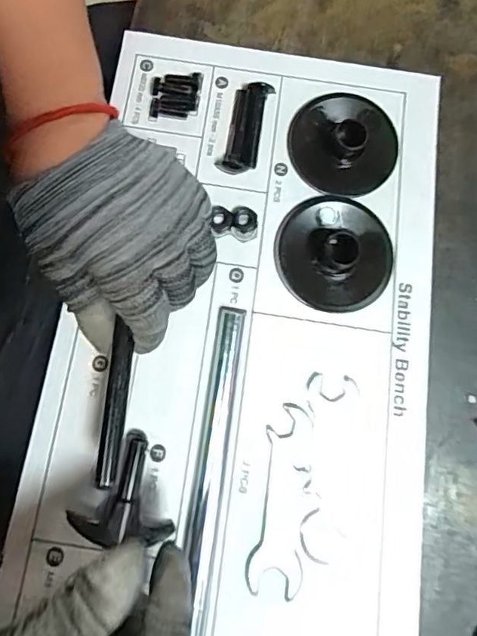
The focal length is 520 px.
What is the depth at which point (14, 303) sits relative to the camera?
1.062 feet

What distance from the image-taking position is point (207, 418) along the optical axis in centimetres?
33.9

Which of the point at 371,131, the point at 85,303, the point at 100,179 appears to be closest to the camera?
the point at 100,179

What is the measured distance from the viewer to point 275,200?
0.334 m

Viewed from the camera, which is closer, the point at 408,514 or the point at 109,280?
the point at 109,280

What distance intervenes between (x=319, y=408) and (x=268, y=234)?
0.351 feet

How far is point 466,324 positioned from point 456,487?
0.301 ft

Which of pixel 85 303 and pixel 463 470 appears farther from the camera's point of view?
pixel 463 470

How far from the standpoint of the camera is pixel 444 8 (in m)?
0.337

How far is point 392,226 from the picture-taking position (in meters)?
0.332

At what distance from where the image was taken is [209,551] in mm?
336

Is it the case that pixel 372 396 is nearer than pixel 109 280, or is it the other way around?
pixel 109 280

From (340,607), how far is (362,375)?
4.67 inches

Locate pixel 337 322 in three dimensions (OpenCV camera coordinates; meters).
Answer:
(0.062, -0.003, 0.337)

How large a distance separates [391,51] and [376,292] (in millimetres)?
173

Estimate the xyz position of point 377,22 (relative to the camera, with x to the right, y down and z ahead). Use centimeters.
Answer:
(10.5, -21.8, 33.7)

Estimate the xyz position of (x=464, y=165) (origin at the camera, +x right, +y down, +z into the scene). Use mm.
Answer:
(156, -107, 342)

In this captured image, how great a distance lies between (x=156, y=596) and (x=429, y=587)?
0.533 feet

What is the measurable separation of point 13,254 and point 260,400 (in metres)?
0.172

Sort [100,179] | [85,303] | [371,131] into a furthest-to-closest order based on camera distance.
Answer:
[371,131] → [85,303] → [100,179]

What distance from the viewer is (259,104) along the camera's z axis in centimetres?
32.1

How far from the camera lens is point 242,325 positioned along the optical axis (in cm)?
33.6

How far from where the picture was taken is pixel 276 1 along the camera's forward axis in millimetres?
333
